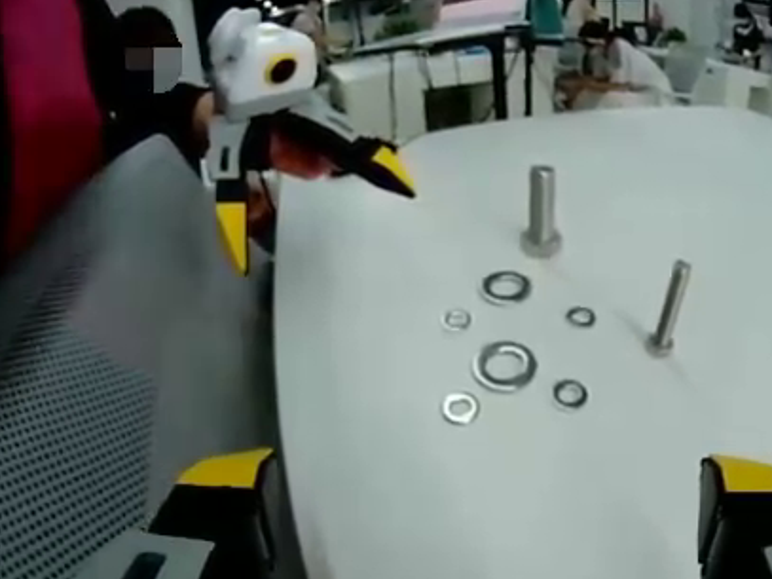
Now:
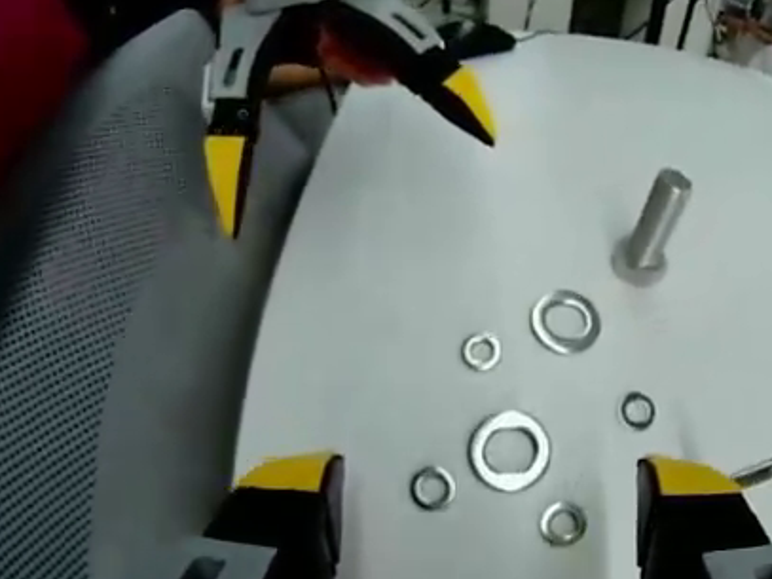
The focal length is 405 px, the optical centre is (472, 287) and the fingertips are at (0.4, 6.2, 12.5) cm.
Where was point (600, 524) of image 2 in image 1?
[592, 387]
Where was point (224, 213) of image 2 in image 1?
[238, 255]
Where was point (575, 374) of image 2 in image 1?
[526, 312]
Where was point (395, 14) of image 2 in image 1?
[328, 116]
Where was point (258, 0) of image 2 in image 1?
[236, 111]
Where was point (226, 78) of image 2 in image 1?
[222, 166]
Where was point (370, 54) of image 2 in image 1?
[313, 149]
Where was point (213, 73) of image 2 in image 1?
[209, 164]
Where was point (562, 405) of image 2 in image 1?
[526, 330]
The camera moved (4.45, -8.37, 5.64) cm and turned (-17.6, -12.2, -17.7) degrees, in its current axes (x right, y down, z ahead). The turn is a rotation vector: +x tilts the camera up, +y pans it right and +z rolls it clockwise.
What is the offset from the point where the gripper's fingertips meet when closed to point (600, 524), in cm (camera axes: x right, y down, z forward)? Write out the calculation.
In image 1: (592, 387)
Lens distortion: too large to triangulate
Estimated depth ≈ 14.3 cm
Right of the camera ≈ 5.4 cm
Down from the camera ≈ 10.0 cm
Offset = (right, down, depth) − fingertips = (5.4, 10.0, 14.3) − (0.4, 6.2, 12.5) = (5.0, 3.8, 1.8) cm
Would the fingertips close on that exact spot? no
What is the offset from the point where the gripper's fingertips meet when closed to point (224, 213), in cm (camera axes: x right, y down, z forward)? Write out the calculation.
In image 1: (238, 255)
Lens distortion: noticeable, but triangulation still works here
Without the rotation = (238, 255) rotated by (17.6, 12.2, 17.7) degrees = (364, 74)
Disparity in x = 364 − 224 = 140 px
Pixels from centre = 364 − 472 = -108 px
Depth = (focal length × move right − pixels from centre × move ahead) ÷ disparity = (405 × 4.45 − (-108) × 5.64) ÷ 140 = (1802.25 − (-609.12)) ÷ 140 = 2411.37 ÷ 140 = 17.2 cm
Right of the camera ≈ -12.3 cm
Down from the camera ≈ -3.7 cm
Offset = (right, down, depth) − fingertips = (-12.3, -3.7, 17.2) − (0.4, 6.2, 12.5) = (-12.7, -9.9, 4.7) cm
Would the fingertips close on that exact spot? no
